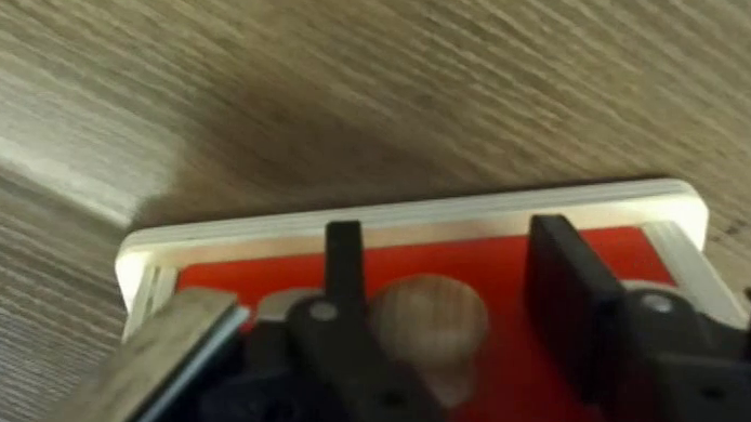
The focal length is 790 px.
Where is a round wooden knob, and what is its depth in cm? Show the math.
Position in the image: (435, 322)
Opposite edges: (391, 282), (476, 365)
Size in the image = √((476 - 391)² + (365 - 282)²) = 119 px
True size ≈ 2.4 cm
Depth = focal length · true size / size in the image = 790 · 2.4 / 119 = 15.9 cm
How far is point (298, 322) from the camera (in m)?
0.12
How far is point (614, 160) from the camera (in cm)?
20.0
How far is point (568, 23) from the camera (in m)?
0.18
